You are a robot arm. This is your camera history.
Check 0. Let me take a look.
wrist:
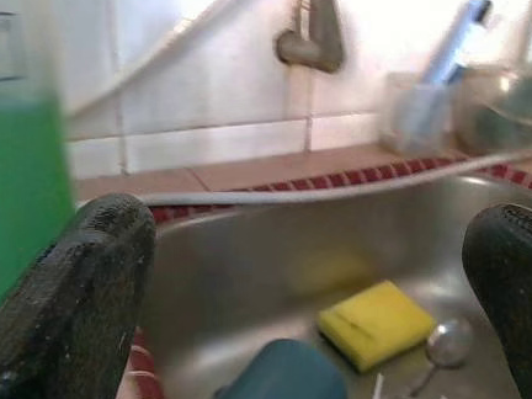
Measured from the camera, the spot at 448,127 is 0.52 meters away.
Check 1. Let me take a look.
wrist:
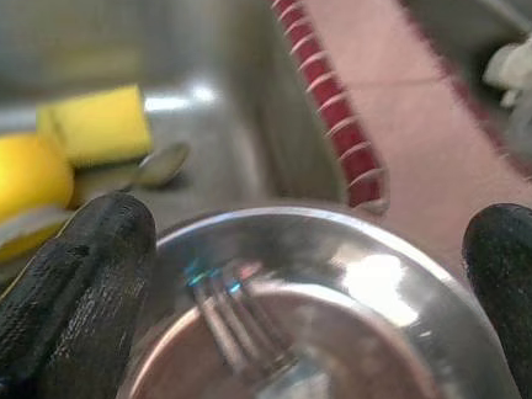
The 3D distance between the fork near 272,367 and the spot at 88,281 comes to 0.12 meters.
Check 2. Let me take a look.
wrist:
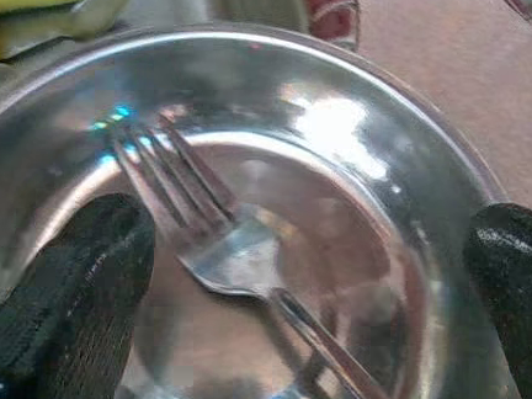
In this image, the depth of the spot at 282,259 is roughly 0.14 meters.
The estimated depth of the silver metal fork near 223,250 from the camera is 0.14 meters.
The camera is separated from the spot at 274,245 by 0.14 meters.
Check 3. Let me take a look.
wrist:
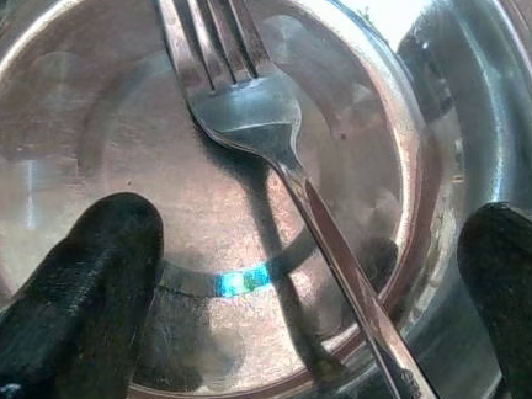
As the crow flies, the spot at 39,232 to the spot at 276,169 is 0.06 meters.
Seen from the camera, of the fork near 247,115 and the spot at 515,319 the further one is the fork near 247,115.
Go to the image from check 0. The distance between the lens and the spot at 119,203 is 0.10 meters.
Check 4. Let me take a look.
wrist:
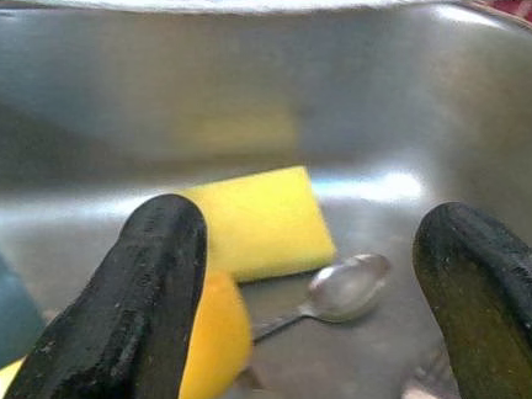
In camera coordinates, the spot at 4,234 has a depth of 0.30 meters.
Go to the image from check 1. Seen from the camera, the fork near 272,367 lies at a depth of 0.18 meters.
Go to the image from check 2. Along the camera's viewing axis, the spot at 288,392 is 0.14 meters out.
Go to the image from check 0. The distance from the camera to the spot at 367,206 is 0.46 meters.
